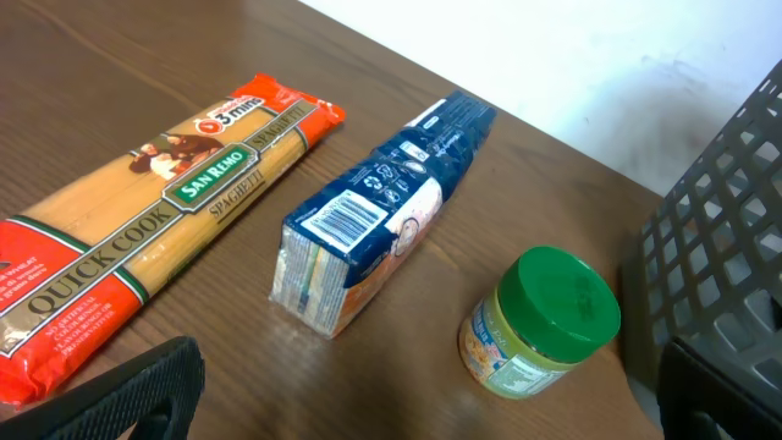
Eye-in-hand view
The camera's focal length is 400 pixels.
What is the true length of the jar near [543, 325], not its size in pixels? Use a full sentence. Physically, the jar near [543, 325] is about 3.9 inches in length.
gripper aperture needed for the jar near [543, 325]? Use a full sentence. Measured across, the jar near [543, 325] comes to 2.4 inches.
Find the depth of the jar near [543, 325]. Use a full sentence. The z-distance from the camera to the jar near [543, 325] is 8.4 inches.
